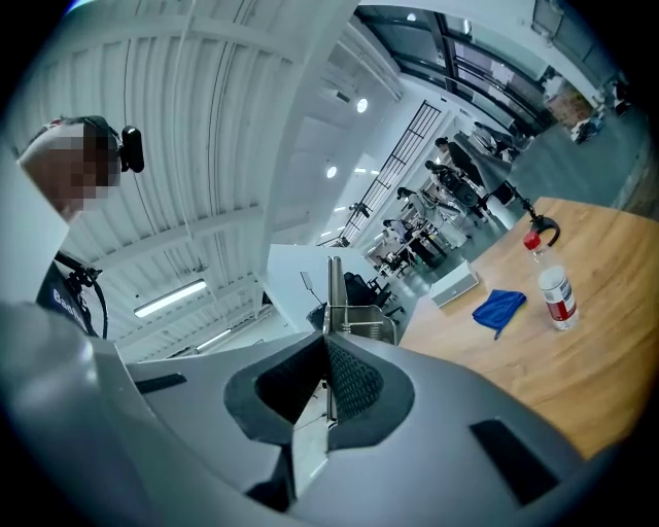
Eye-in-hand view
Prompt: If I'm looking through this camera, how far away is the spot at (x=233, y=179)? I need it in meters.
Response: Roughly 1.593 m

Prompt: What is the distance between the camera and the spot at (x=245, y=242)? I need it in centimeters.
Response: Roughly 261.1 cm

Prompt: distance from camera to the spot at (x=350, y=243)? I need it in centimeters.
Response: Roughly 561.3 cm

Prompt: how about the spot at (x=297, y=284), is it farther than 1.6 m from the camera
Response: Yep

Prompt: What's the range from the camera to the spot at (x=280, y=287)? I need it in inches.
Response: Roughly 136.3 in

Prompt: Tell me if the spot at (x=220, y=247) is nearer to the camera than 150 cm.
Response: Nope

